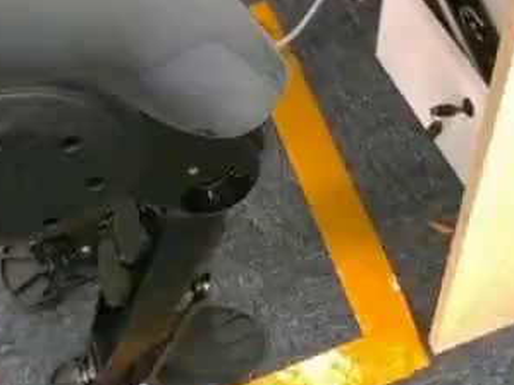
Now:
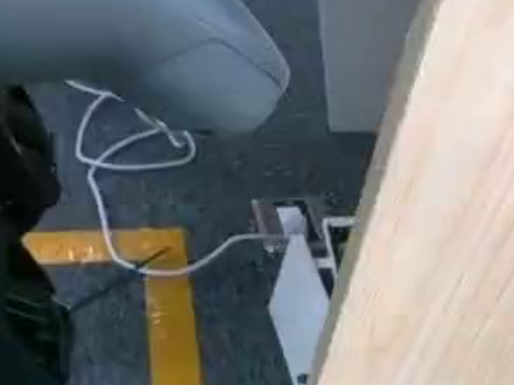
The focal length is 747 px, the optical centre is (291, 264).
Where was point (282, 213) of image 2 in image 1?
out of view
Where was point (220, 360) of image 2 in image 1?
[344, 118]
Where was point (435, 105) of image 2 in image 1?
out of view
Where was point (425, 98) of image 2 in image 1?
out of view
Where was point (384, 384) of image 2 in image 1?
out of view
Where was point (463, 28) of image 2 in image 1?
out of view
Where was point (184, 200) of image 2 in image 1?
out of view
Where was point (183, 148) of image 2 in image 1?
out of view
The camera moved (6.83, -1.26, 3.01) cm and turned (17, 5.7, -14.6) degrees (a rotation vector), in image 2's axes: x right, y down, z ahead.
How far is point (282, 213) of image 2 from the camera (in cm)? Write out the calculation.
Match in image 1: out of view, so can't triangulate
Estimated depth ~ 109.4 cm
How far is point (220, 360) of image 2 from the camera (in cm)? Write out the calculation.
Match in image 1: (344, 118)
Lens distortion: small
Corrected for the turn = (344, 118) rotated by (-17, -5.7, 14.6) degrees = (276, 348)
Parallax in x = 276 - 220 = 56 px
Pixels from centre = 276 - 291 = -15 px
Depth = (focal length * move right - pixels from centre * move ahead) / parallax = (747 * 6.83 - (-15) * 3.01) / 56 = (5102.01 - (-45.15)) / 56 = 5147.16 / 56 = 91.9 cm
